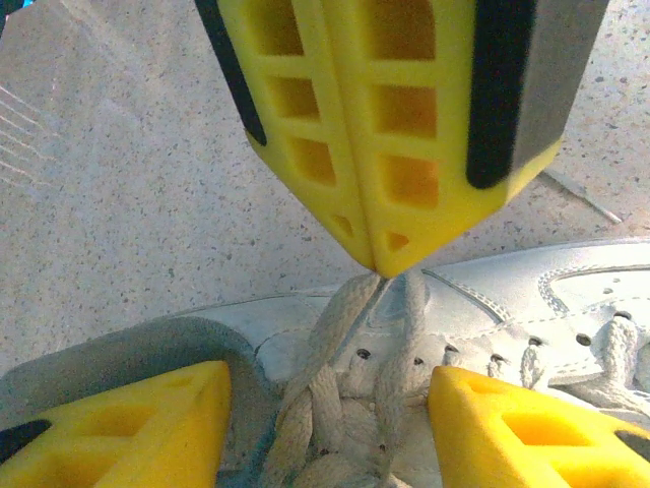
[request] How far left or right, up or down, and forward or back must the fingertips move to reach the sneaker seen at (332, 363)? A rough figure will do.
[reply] right: 0 millimetres, up: 5 millimetres, forward: 3 millimetres
